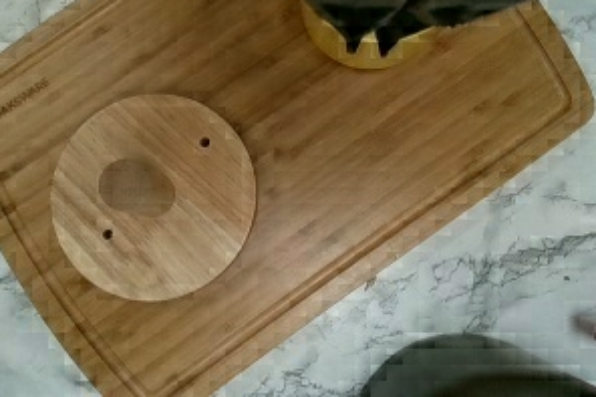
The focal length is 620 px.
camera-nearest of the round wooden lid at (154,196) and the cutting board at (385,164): the round wooden lid
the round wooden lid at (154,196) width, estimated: 14 centimeters
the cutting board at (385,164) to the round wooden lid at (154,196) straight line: 17 centimeters
